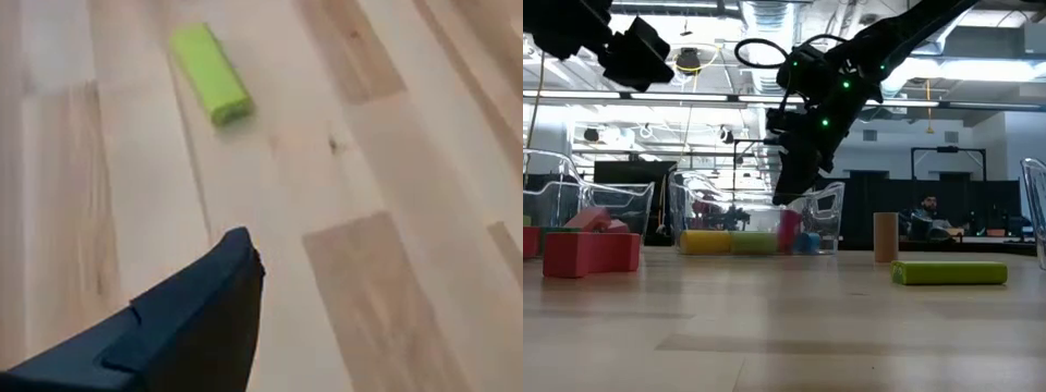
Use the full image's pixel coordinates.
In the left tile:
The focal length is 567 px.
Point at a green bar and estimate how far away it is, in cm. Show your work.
Position in the image: (213, 72)
Endpoints: (190, 84), (229, 62)
Apparent span = sqrt((229 - 190)^2 + (84 - 62)^2) = 45 px
Real span ≈ 2.6 cm
Depth = focal length * real span / apparent span = 567 * 2.6 / 45 = 32.8 cm
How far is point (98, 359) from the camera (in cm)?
6.0
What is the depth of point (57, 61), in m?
0.356
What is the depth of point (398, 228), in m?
0.285
